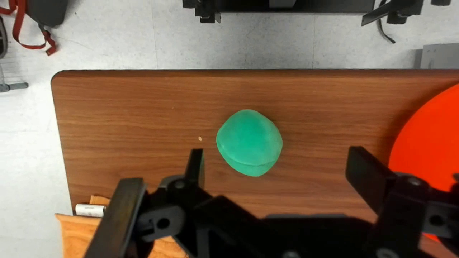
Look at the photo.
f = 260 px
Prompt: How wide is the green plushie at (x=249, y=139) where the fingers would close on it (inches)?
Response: Approx. 2.5 in

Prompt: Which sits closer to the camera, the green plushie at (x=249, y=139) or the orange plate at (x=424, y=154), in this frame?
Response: The green plushie

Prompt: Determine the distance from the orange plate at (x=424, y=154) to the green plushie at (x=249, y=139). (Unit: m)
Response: Approx. 0.195 m

